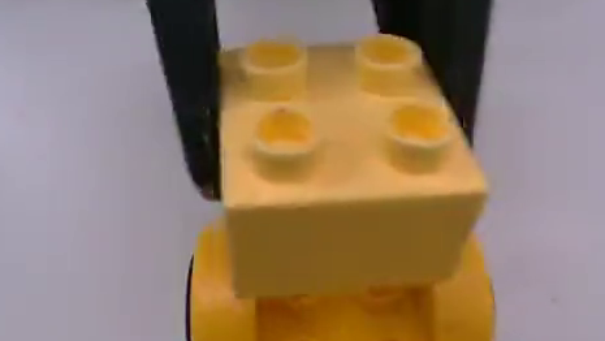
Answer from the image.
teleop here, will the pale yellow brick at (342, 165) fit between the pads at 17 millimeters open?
No.
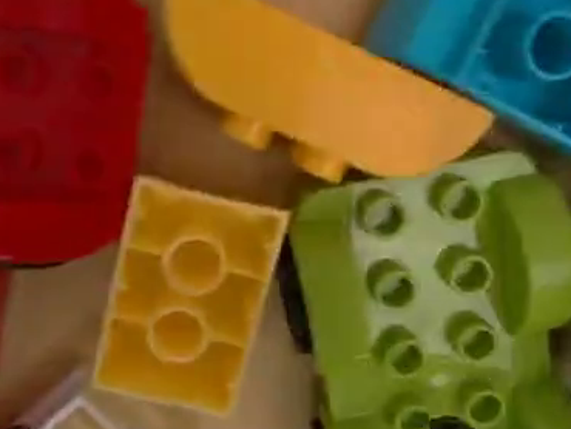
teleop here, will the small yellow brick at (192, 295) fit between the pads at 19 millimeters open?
No.
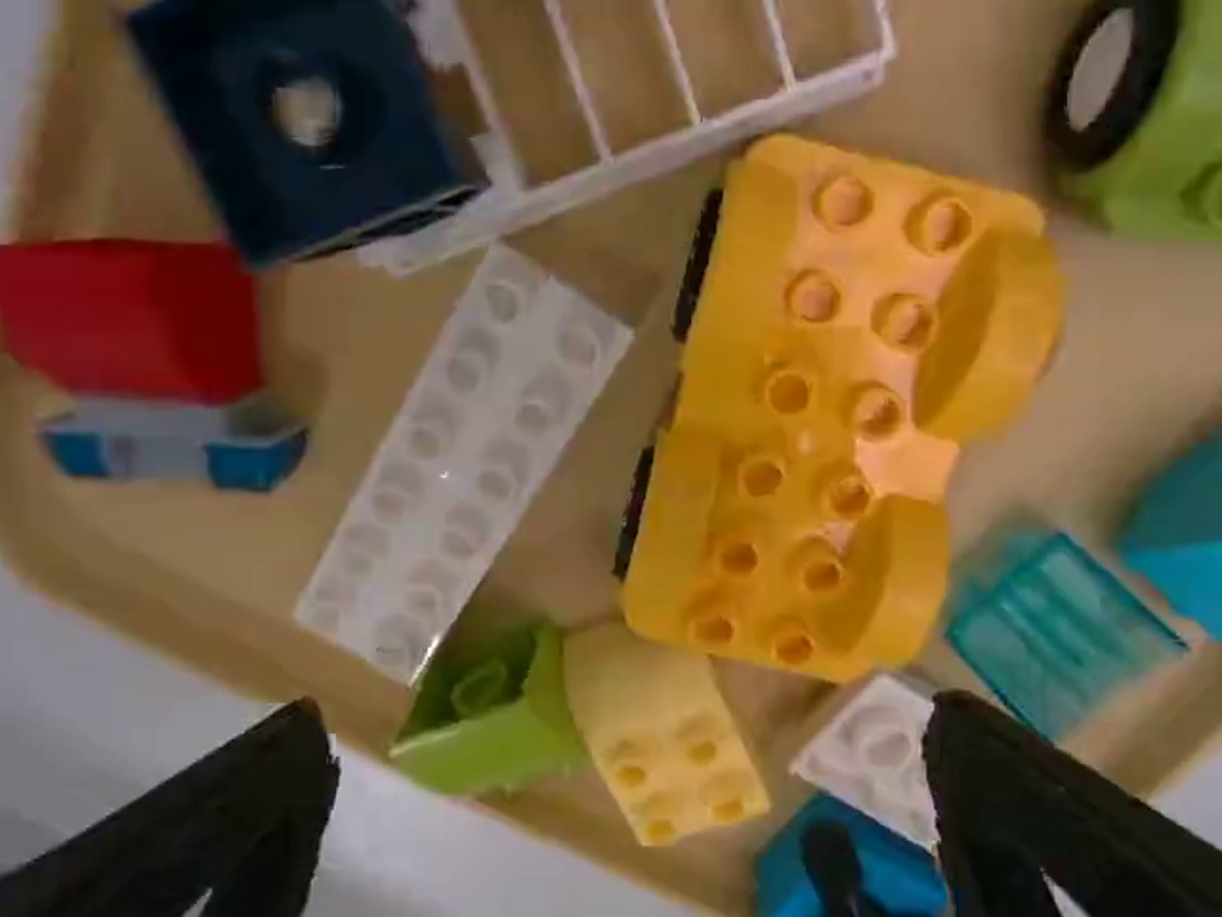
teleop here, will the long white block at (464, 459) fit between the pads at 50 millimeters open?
Yes.
